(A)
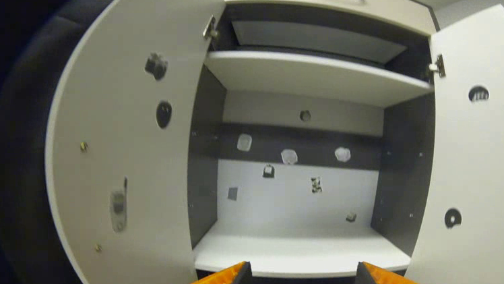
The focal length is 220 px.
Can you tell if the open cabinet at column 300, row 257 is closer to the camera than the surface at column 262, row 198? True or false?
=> true
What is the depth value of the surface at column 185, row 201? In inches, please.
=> 12.3 in
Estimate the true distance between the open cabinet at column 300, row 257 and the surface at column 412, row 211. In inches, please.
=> 10.2 in
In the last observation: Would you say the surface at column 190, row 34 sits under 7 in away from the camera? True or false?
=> false
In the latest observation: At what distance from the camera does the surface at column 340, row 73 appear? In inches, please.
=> 14.7 in
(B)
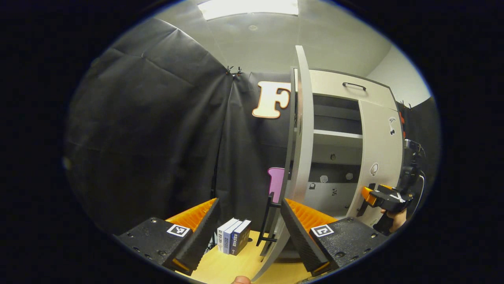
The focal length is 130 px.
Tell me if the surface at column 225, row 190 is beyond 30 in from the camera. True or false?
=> false
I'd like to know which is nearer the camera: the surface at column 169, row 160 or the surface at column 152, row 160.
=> the surface at column 152, row 160
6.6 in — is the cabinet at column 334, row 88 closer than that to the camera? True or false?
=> false
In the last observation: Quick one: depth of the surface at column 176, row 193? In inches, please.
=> 16.8 in
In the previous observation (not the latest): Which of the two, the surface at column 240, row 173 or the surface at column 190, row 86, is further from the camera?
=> the surface at column 240, row 173
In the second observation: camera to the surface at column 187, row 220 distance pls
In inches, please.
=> 3.2 in
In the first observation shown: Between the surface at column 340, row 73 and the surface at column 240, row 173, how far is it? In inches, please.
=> 15.0 in
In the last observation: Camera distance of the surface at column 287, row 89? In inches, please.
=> 25.7 in
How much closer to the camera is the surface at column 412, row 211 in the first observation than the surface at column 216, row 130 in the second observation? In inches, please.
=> 11.9 in
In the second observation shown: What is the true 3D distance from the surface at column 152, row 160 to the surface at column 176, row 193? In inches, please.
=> 8.0 in
